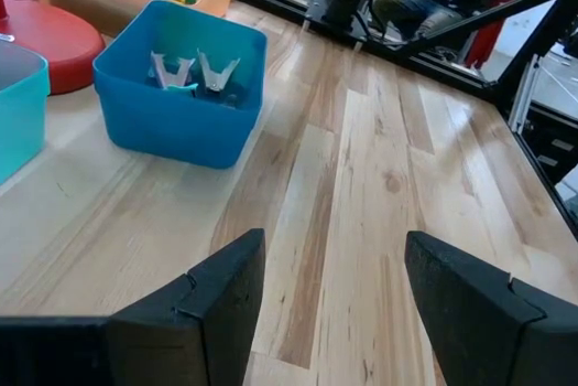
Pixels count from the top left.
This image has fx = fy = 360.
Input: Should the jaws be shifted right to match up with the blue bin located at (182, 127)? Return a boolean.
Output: false
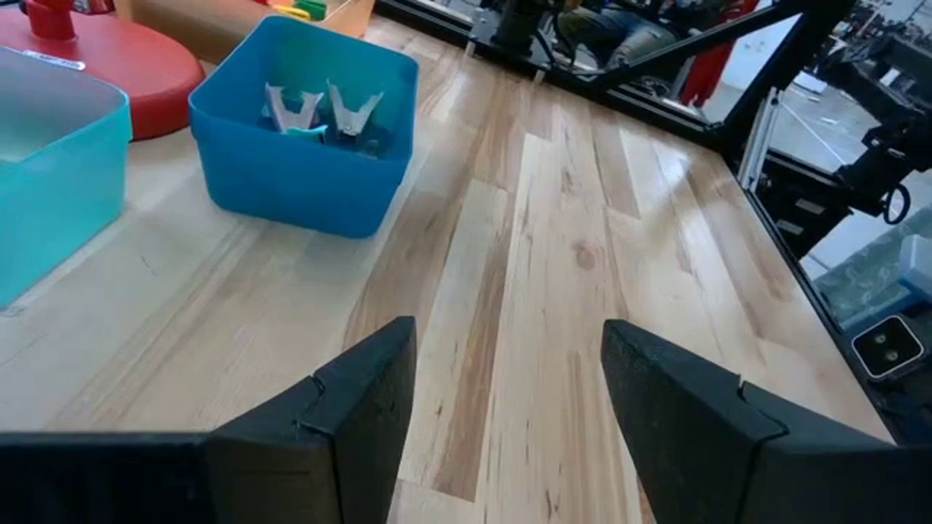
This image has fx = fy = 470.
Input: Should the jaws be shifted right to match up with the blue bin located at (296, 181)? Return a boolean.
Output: false
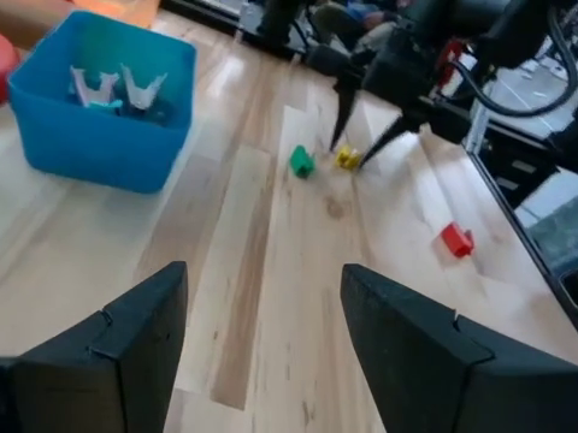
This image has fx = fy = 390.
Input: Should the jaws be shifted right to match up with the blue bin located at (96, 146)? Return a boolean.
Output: false
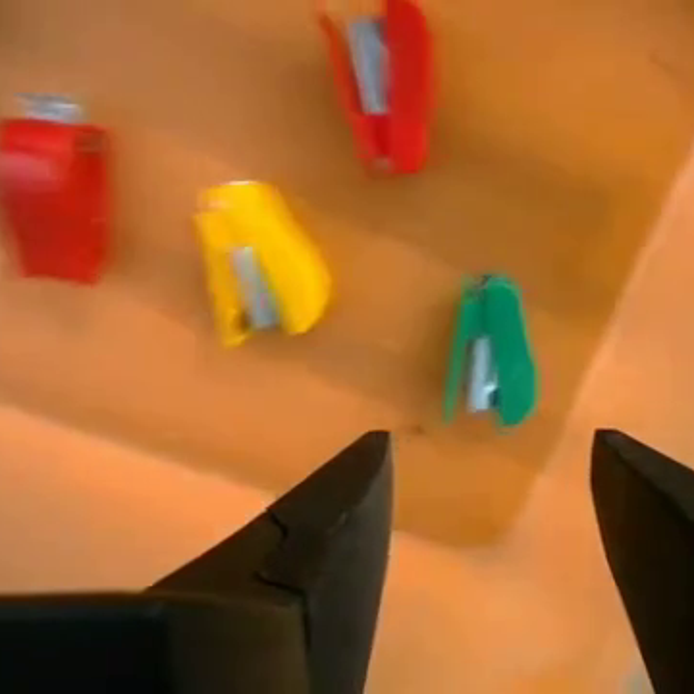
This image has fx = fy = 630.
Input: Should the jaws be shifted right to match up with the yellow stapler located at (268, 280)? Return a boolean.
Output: false
